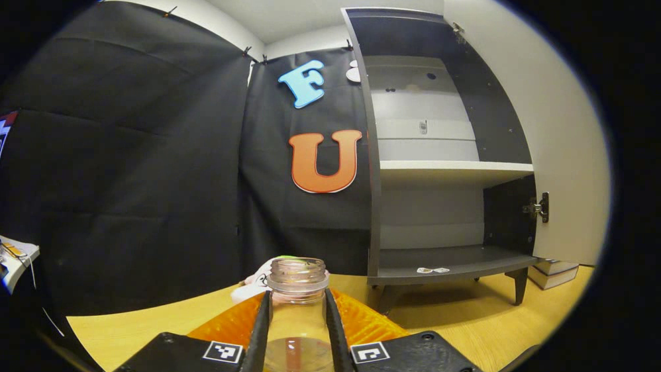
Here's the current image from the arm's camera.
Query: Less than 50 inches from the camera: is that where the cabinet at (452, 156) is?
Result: Yes
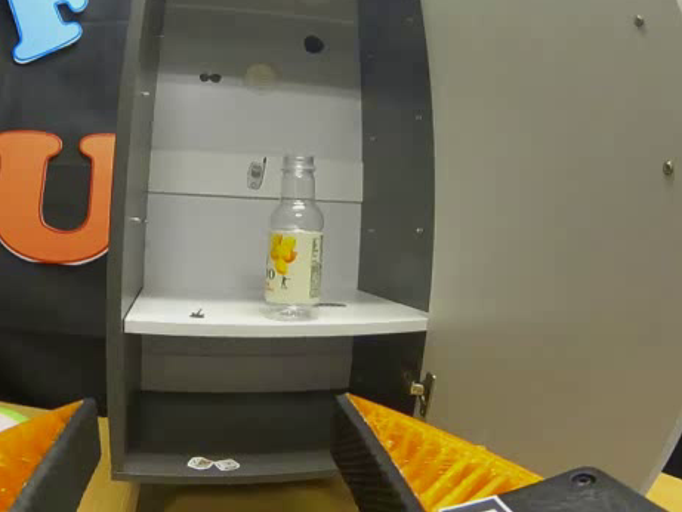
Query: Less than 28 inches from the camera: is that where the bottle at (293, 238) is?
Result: Yes
